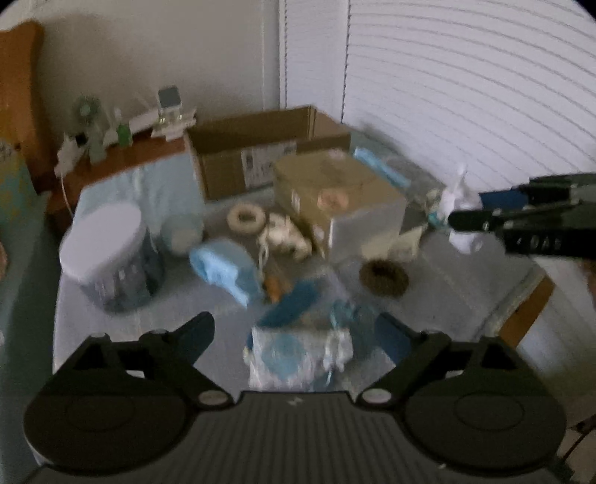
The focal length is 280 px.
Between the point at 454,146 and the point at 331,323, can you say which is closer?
the point at 331,323

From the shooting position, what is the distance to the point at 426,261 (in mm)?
282

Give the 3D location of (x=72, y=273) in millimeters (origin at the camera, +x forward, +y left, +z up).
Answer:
(184, 195, -21)

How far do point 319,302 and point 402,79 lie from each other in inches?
16.81

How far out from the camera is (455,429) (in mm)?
42

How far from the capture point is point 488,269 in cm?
27.0

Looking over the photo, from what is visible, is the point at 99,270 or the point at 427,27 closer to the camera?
the point at 99,270

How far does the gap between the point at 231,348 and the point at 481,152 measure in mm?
415

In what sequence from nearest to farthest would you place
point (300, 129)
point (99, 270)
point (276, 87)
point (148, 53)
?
point (99, 270), point (300, 129), point (148, 53), point (276, 87)

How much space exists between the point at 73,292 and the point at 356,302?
1.044ft

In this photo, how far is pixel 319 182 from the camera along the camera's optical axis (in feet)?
0.913

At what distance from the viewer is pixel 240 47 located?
0.801 meters

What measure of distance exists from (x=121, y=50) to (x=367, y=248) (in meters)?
0.996

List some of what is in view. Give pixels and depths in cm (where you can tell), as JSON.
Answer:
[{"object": "silver-and-blue crinkly pouch", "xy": [298, 353], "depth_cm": 19.7}, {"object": "blue tassel", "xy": [294, 305], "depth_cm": 24.4}, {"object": "cream ring", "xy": [246, 218]}, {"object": "brown ring", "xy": [383, 277]}]

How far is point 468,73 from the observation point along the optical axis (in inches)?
11.32

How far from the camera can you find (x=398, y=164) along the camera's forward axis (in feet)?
1.418

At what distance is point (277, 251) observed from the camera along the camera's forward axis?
0.945 feet

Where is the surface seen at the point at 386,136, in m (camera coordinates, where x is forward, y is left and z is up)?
(0.511, -0.183, 0.228)
